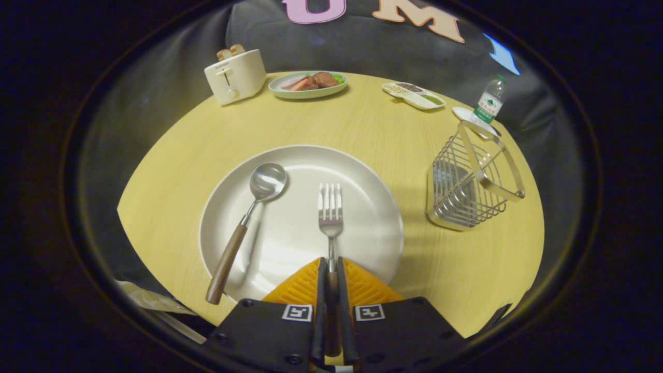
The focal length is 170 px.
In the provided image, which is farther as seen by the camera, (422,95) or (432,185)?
(422,95)

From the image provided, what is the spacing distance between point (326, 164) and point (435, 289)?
0.226 meters

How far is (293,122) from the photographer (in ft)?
0.924

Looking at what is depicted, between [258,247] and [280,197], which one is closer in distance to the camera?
[258,247]

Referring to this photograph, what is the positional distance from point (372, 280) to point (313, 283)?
0.041 meters

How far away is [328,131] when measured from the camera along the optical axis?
0.266m

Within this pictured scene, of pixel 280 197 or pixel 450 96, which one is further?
pixel 450 96

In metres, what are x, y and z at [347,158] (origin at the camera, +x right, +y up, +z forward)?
(0.015, 0.047, 0.200)

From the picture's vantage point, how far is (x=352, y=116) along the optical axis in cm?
28.9

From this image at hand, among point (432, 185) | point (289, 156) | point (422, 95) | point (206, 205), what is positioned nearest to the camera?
point (206, 205)

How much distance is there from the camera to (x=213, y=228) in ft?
0.497

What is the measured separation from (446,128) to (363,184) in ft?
0.893

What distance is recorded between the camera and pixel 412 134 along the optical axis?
0.875ft

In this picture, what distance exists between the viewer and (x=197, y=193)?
207 millimetres

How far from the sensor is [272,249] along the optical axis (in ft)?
0.537

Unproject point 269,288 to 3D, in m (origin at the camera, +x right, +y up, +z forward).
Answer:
(-0.066, -0.111, 0.136)

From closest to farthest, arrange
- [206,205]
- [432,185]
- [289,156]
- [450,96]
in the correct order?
[206,205]
[432,185]
[289,156]
[450,96]

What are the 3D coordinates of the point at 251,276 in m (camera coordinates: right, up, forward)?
(-0.087, -0.100, 0.142)

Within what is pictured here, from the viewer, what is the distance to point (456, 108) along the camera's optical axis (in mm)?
328

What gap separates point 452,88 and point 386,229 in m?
0.675

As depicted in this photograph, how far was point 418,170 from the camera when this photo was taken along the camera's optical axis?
226mm

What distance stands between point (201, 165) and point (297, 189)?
0.690ft

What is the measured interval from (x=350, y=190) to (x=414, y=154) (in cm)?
13.4
